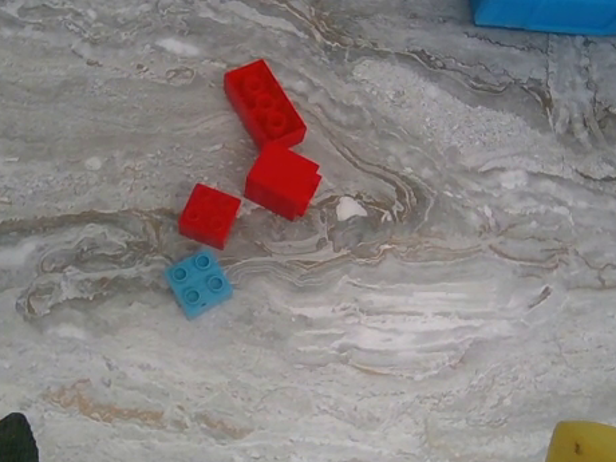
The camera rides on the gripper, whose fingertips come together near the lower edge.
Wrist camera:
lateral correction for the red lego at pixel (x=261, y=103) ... left
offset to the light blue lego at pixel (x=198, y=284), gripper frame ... left 0.052 meters; down 0.085 meters; forward 0.213 meters
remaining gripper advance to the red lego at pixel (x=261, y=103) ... 0.307 meters
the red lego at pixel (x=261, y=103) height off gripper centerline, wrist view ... up 0.007 meters
